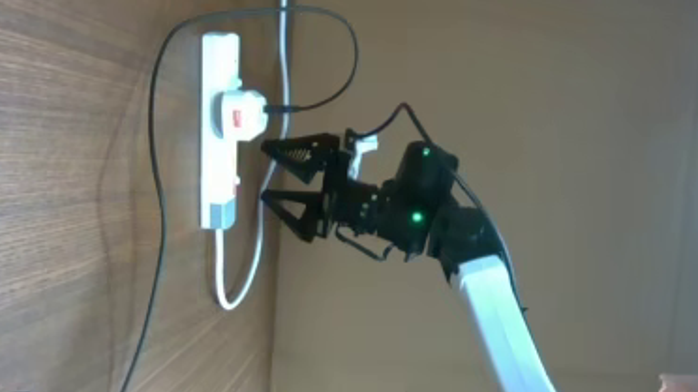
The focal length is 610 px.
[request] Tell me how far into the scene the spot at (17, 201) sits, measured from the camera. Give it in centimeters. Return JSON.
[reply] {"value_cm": 34.2}
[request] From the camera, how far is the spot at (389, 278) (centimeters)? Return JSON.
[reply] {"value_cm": 101.6}
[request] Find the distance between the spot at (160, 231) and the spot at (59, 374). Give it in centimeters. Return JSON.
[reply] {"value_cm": 17.0}
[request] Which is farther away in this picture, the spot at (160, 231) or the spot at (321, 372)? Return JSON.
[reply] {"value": "spot at (321, 372)"}
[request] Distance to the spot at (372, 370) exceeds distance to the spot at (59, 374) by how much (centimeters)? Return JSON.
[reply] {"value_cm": 64.2}
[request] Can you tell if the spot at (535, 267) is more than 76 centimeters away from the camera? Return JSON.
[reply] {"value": true}
